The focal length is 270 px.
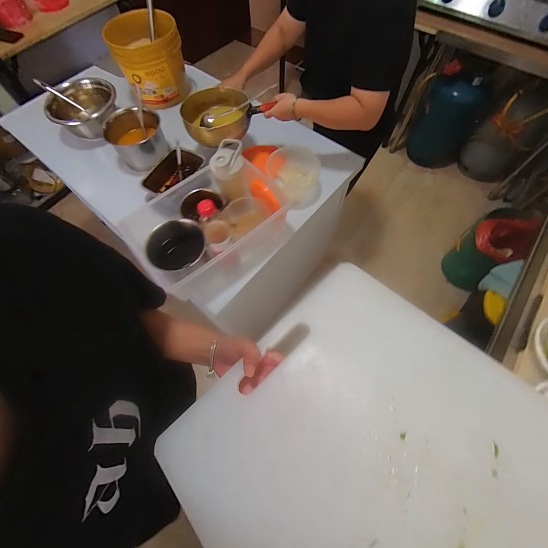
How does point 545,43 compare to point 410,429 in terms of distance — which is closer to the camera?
point 410,429

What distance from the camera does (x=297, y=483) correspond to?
0.293m

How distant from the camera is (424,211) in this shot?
1801mm

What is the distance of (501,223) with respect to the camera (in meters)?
1.225

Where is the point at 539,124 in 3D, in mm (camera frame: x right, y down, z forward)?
(1287, -726, 1332)

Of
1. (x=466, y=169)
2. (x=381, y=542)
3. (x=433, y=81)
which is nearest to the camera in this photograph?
(x=381, y=542)

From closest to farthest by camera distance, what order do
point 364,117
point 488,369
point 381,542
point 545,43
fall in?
point 381,542 → point 488,369 → point 364,117 → point 545,43

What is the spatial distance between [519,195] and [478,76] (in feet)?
2.410

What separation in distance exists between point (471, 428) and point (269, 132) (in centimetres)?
96.3

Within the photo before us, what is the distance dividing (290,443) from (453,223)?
185.6 cm

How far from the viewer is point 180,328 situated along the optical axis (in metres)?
0.412

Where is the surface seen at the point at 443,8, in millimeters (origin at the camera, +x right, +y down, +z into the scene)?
(764, -1201, 1240)

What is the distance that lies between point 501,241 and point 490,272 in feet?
1.378

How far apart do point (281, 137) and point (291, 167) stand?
172mm

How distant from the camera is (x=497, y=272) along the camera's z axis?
99.6 centimetres

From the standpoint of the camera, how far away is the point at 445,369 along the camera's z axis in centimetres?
31.2

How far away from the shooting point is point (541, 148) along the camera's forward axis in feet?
4.669

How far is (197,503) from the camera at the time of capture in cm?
29.2

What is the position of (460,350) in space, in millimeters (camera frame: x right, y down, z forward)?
(215, 89, 317)

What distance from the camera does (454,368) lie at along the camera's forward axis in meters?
0.311

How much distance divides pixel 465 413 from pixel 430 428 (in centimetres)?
4.1

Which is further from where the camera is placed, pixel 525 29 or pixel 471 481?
pixel 525 29

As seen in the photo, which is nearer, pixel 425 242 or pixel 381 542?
pixel 381 542
